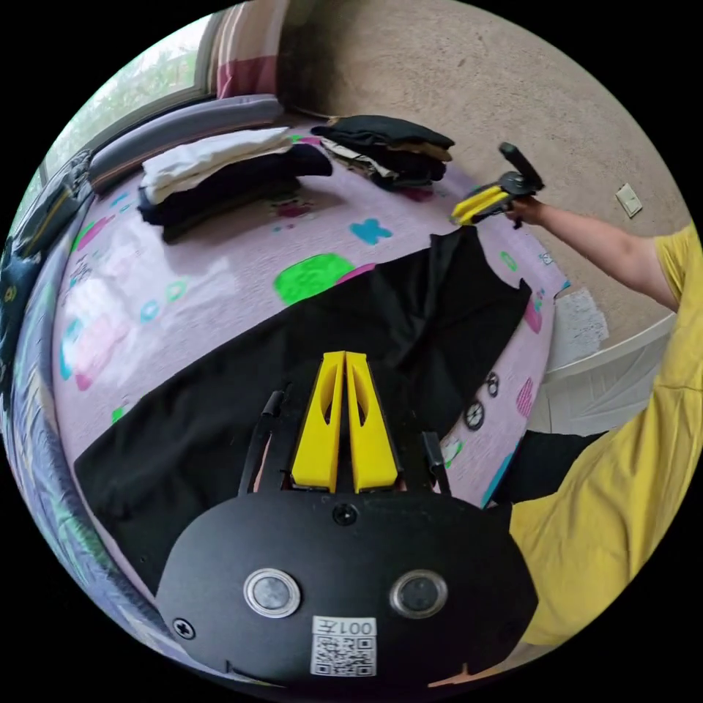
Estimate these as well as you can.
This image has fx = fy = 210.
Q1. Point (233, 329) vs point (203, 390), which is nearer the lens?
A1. point (203, 390)

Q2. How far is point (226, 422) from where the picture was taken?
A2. 7.7 in

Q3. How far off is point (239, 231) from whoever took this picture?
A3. 11.1 in

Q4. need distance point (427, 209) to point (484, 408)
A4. 19.8 in

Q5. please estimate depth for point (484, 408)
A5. 11.0 in

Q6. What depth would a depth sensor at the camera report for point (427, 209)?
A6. 17.6 in

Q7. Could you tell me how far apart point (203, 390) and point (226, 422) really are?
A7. 1.9 in

